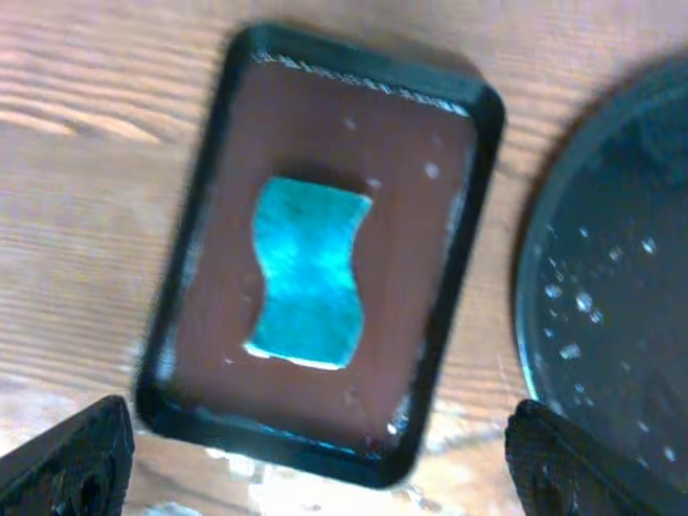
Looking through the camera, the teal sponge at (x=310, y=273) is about 30.3 centimeters away.
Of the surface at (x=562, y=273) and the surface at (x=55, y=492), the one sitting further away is the surface at (x=562, y=273).
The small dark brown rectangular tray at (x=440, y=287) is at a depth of 33.3 centimeters.
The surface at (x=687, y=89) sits 34.9 centimeters from the camera.
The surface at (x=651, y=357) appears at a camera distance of 34.7 centimeters.
